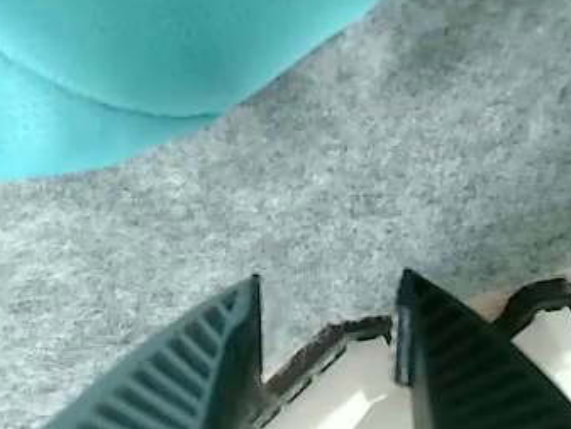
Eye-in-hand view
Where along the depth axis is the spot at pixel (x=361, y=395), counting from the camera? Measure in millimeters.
200 mm
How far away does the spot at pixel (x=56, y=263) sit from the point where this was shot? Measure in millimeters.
158 mm
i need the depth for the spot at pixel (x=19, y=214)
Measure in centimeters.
14.6 cm
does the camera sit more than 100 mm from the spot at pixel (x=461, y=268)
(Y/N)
Y
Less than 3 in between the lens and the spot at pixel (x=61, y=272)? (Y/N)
N
